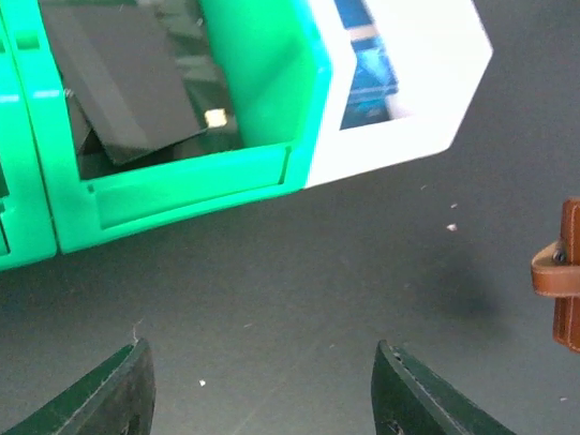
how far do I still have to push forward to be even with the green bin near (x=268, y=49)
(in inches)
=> roughly 5.7 in
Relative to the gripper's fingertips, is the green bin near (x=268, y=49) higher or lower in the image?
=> higher
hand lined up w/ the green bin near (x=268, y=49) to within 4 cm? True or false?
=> false
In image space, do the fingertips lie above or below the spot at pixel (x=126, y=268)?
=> below
